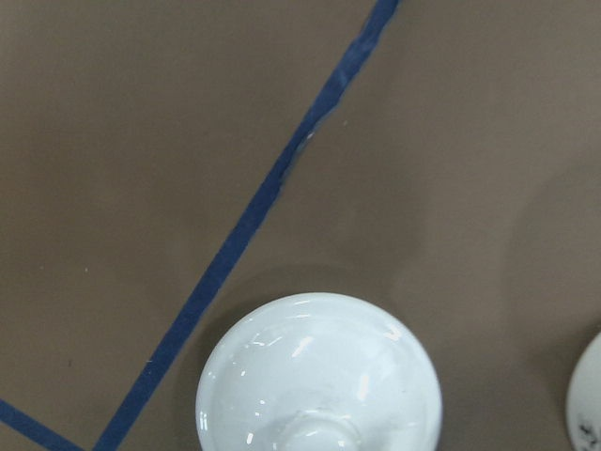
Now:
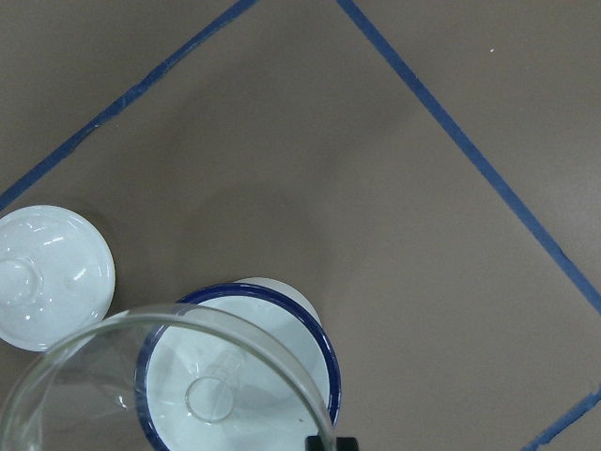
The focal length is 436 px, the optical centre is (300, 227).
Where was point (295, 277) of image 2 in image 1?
out of view
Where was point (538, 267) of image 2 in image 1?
out of view
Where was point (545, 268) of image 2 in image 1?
out of view
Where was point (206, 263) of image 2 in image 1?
[558, 300]
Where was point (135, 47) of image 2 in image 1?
out of view
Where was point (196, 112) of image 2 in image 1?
[475, 55]
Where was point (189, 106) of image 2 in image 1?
[459, 49]
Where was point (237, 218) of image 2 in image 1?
[592, 213]
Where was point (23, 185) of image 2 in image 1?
[220, 270]
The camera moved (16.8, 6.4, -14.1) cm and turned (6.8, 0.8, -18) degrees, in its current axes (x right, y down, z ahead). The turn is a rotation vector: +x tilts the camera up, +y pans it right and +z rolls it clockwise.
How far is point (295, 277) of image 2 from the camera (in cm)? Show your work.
Same point in image 1: out of view, so can't triangulate
Estimated depth ~ 33.2 cm
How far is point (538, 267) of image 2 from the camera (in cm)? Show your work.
Same point in image 1: out of view, so can't triangulate
Estimated depth ~ 32.5 cm
